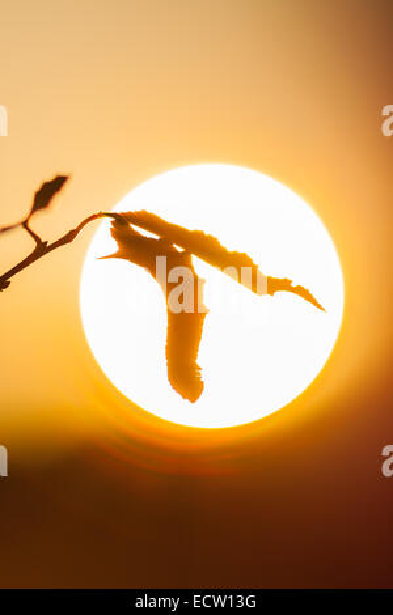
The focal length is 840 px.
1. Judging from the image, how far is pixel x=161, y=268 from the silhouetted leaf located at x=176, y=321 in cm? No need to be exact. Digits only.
2
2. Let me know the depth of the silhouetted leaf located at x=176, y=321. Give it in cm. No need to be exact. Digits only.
24
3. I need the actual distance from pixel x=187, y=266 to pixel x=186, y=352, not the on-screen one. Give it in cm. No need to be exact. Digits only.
3
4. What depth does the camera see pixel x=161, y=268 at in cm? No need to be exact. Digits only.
25
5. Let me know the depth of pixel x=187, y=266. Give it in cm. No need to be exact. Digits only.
25
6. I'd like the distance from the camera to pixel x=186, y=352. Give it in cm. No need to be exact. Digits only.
24
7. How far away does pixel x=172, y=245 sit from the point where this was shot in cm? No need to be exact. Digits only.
25
